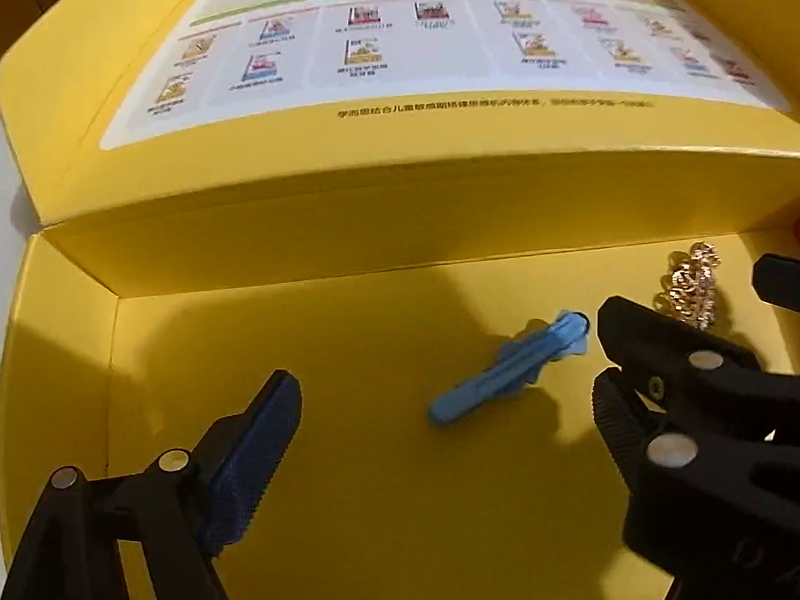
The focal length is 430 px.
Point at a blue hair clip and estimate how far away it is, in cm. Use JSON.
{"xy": [511, 368], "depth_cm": 12.2}
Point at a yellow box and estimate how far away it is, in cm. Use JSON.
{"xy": [367, 571], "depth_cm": 10.3}
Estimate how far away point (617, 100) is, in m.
0.12
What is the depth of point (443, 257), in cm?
14.7
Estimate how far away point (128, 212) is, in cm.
10.2
